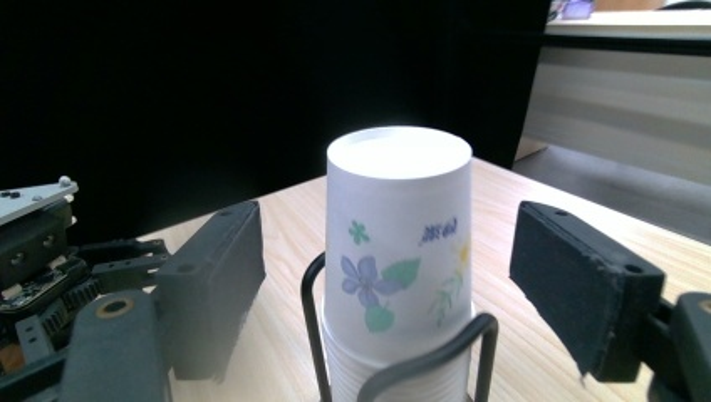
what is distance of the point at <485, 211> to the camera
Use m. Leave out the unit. 0.441
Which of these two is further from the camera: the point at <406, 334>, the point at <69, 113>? point at <69, 113>
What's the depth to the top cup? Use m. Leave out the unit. 0.123
